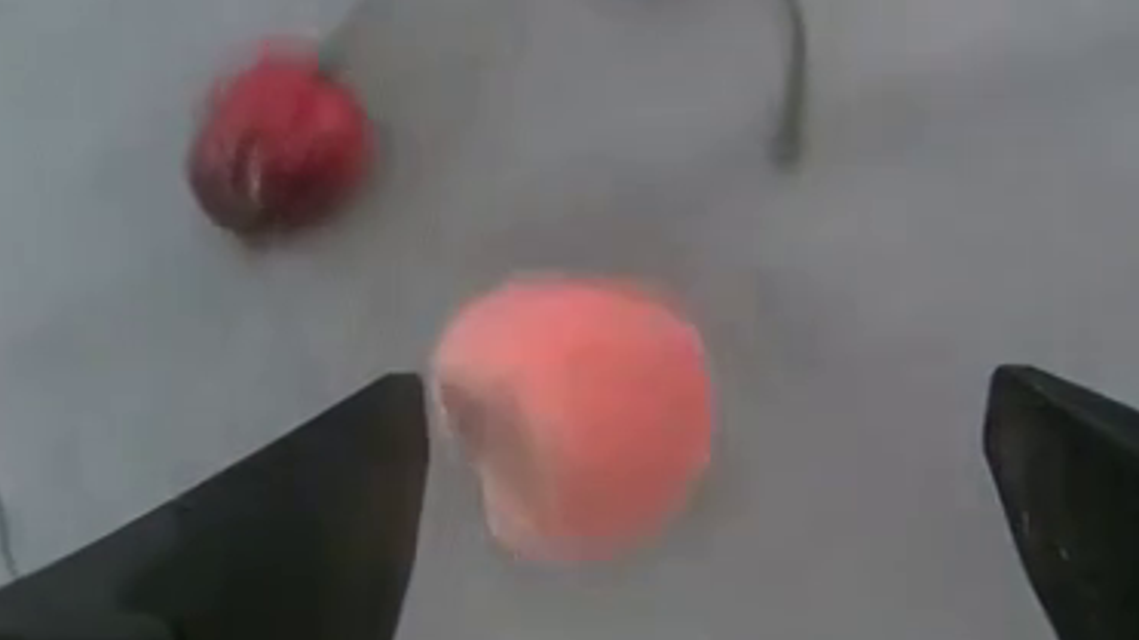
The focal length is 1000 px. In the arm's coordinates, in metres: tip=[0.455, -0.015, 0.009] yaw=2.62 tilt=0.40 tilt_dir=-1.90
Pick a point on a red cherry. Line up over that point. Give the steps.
Red cherry: at (283, 151)
Where the gripper would land: (708, 383)
Offset right in the picture ≈ -0.049 m
Offset up in the picture ≈ 0.029 m
Picture right, in the arm's axes = (cos(yaw), sin(yaw)) = (cos(2.62), sin(2.62)) = (-0.867, 0.498)
Picture up, in the arm's axes = (-sin(yaw), cos(yaw)) = (-0.498, -0.867)
Move = offset right × picture right + offset up × picture up = -0.049 × (-0.867, 0.498) + 0.029 × (-0.498, -0.867) = (0.028, -0.050) m
New position = tip + move = (0.455, -0.015) + (0.028, -0.050) = (0.483, -0.065) m
Length of the move = √(0.028² + (-0.050)²) = 0.057 m
Lined up before moving (within 0.02 m)? 0.057 ≥ 0.02, so no
